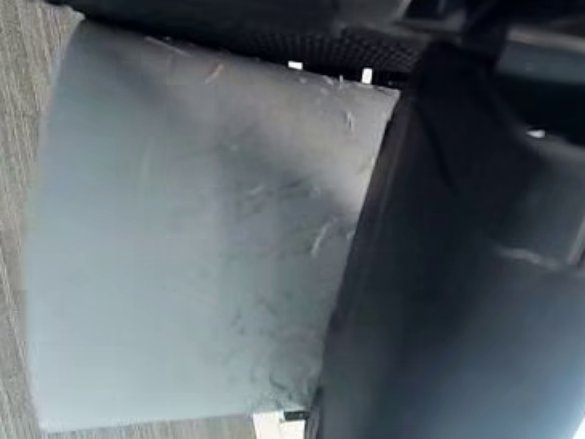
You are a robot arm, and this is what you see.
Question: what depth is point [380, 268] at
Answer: About 6.5 centimetres.

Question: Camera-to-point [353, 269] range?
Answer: Roughly 7.3 centimetres from the viewpoint.

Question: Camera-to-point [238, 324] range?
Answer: 8.9 centimetres.

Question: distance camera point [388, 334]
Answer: Close to 6.4 centimetres.

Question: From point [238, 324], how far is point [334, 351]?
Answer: roughly 1.9 centimetres

